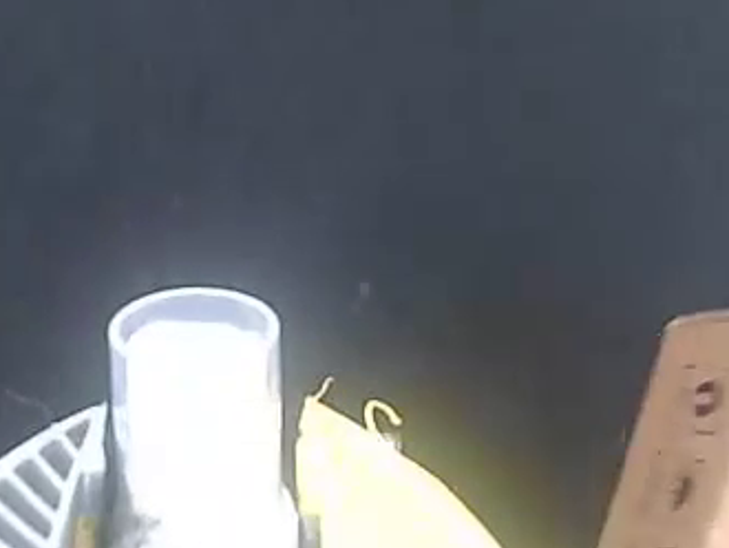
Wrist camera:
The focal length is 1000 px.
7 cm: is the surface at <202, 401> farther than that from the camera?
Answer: yes
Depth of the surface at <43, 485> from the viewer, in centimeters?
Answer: 11.3 cm
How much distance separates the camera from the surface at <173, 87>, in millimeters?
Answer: 297 mm
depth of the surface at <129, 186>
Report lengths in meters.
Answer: 0.291 m
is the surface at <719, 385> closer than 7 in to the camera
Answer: no
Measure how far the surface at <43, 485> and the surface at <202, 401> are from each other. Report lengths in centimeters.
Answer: 2.1 cm
